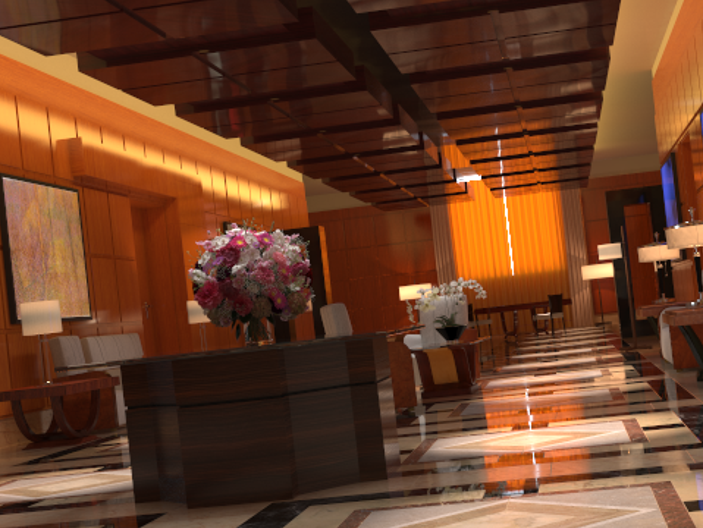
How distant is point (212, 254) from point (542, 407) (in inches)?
152

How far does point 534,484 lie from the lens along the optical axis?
5.70 meters

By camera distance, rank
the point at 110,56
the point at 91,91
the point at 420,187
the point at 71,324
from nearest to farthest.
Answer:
1. the point at 110,56
2. the point at 71,324
3. the point at 91,91
4. the point at 420,187

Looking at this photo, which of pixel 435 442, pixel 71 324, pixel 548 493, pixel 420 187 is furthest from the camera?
pixel 420 187

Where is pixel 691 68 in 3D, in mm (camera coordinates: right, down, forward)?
(3769, -2167, 14291)

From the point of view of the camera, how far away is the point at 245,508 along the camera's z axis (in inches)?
238

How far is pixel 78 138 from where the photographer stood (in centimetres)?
1460

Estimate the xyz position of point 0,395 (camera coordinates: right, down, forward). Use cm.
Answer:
(-296, 111, 1110)

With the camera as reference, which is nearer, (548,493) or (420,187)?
(548,493)

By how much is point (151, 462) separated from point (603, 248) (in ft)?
37.0

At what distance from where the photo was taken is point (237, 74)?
1266 cm

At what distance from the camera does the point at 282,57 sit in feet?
39.5

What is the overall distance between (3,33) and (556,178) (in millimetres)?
18301

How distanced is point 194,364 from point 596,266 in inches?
1050

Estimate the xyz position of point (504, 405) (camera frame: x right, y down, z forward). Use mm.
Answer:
(1220, 1132, 10320)

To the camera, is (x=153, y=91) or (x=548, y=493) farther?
(x=153, y=91)

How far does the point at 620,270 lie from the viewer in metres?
21.7

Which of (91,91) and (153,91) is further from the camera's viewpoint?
(91,91)

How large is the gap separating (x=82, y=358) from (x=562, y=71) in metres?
5.99

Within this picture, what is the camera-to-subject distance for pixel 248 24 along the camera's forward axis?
34.8 ft

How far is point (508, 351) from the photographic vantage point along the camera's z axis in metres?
21.7

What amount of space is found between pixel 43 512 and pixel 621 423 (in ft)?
11.4

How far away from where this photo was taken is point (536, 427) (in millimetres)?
8248
